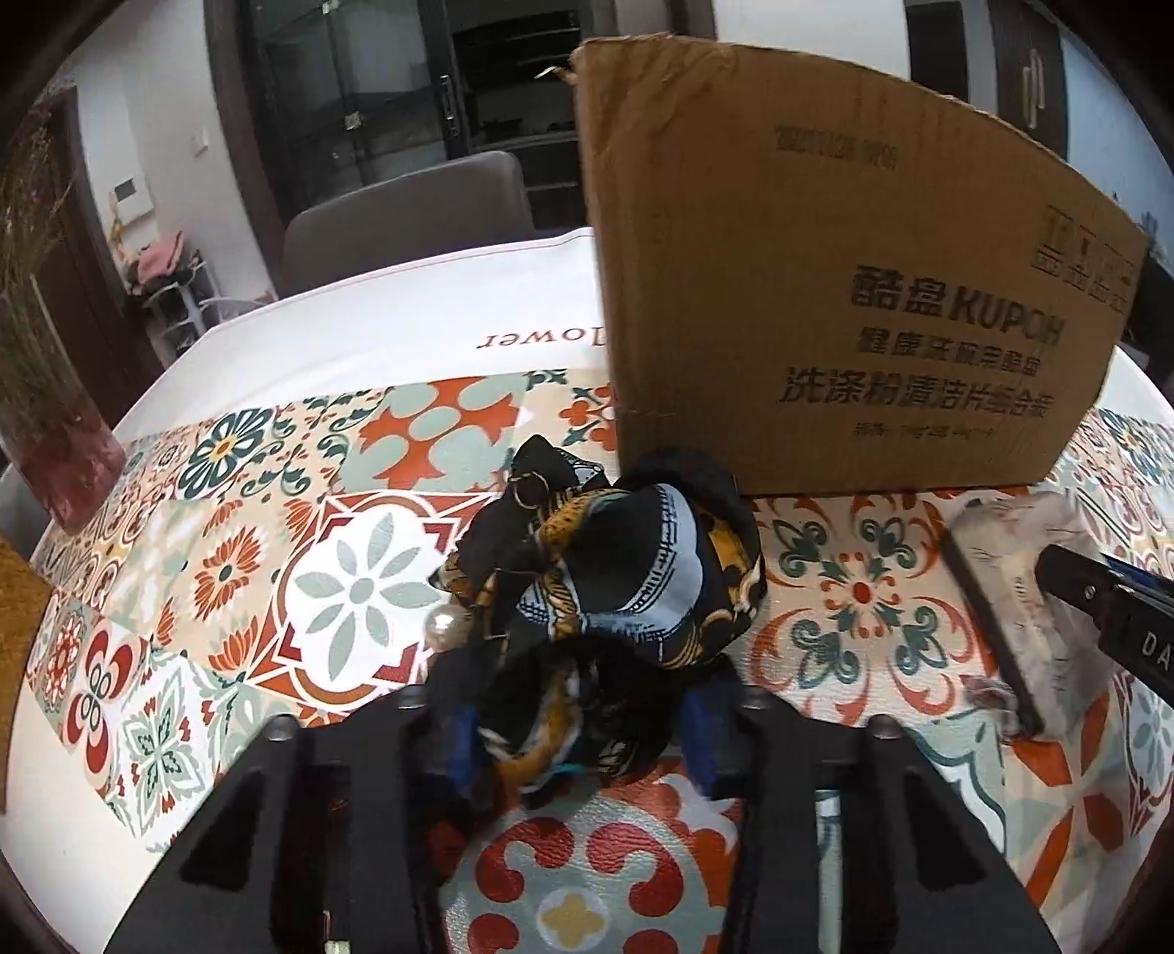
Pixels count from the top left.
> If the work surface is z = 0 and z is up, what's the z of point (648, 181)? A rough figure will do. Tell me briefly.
It's 0.12 metres up.
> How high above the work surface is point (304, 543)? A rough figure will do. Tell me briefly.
Its height is 0.00 metres.
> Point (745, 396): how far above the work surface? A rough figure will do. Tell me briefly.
Its height is 0.05 metres.
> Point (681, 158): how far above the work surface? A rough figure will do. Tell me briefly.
Its height is 0.12 metres.
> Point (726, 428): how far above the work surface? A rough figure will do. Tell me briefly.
Its height is 0.04 metres.
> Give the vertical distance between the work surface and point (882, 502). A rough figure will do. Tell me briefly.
It's 0.00 metres up.
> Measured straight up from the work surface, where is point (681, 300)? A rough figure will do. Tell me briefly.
It's 0.08 metres up.
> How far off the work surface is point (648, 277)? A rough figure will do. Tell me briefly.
It's 0.09 metres up.
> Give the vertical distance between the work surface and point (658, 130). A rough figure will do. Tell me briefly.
It's 0.13 metres up.
